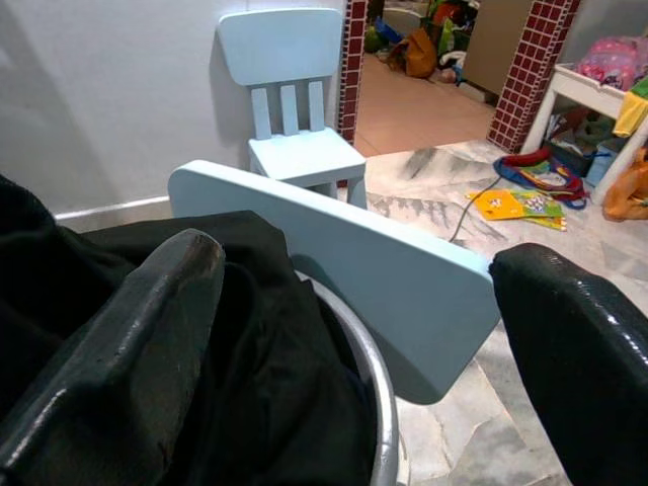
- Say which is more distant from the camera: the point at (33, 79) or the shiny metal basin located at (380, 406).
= point at (33, 79)
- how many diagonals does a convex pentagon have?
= five
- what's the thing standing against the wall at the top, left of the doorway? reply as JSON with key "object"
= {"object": "chair"}
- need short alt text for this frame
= Gripper over dark fabric in a cluttered room
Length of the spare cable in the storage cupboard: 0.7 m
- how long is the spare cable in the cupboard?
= The spare cable is 0.7 m long.
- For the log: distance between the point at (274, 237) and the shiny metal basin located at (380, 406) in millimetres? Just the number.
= 150
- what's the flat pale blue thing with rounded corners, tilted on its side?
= looks like a small tabletop
